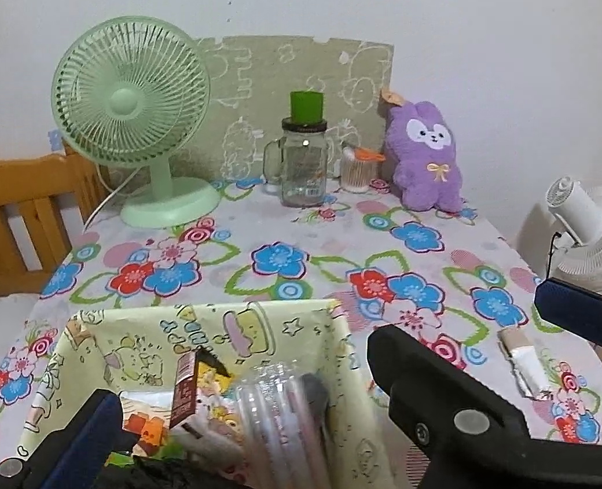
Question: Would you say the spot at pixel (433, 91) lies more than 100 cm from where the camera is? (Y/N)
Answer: N.

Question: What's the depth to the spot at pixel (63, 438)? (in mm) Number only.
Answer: 68

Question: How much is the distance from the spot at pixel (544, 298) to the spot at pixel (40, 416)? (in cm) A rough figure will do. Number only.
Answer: 27

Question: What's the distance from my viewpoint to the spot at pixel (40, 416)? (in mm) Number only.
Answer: 147

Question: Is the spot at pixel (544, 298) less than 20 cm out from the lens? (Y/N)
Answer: Y.

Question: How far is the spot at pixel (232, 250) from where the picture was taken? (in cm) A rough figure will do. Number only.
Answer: 47

